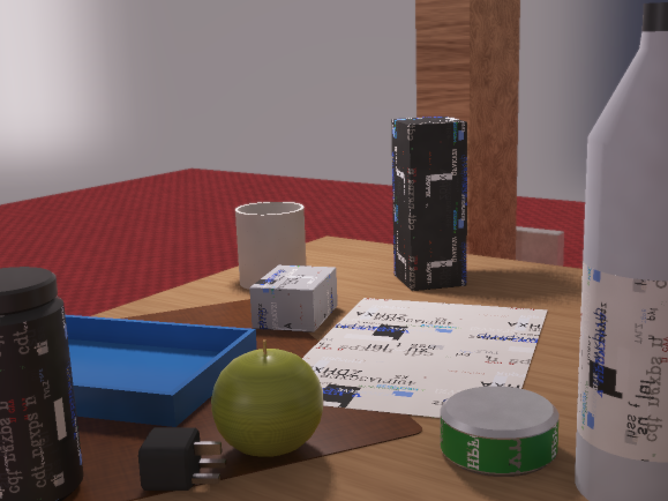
How far does point (187, 348) lie from the point of view of this shot? Give it in cm. No need to be exact.
roughly 86 cm
How far does the can located at (498, 431) lie from the point of view of this shot? Give it in cm. No need to be exact.
roughly 59 cm
How far does the jar located at (14, 388) lie from the point of view of this shot? Give it in cm. No need to be exact.
roughly 55 cm
How far does the plug located at (177, 460) lie from the point of view of this shot? Give it in cm. No need to be exact.
roughly 58 cm
How far does point (4, 488) lie from the point of view of this shot? Give it in cm. No need to be exact.
roughly 56 cm
